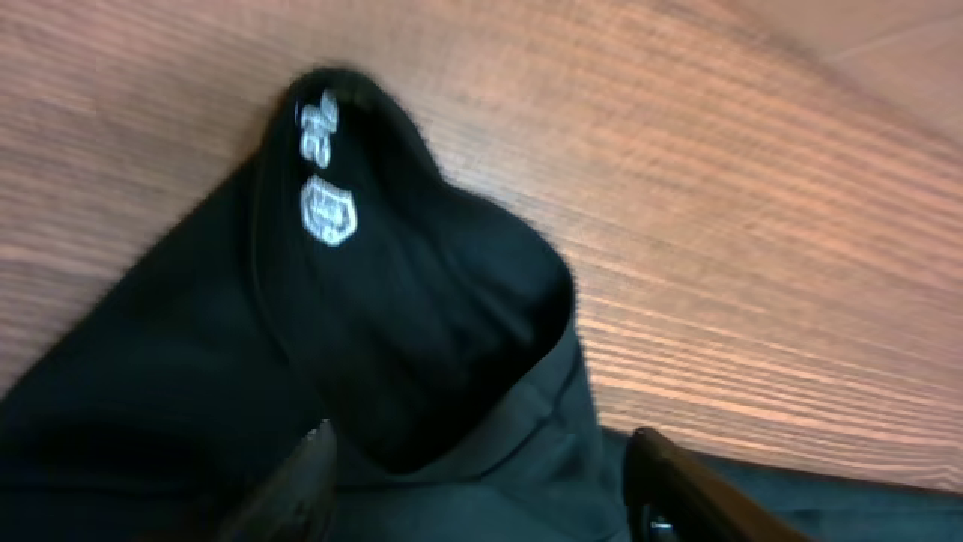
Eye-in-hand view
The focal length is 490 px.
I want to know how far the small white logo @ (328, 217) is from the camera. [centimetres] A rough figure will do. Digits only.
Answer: 15
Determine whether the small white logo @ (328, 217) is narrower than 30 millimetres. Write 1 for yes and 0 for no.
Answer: 1
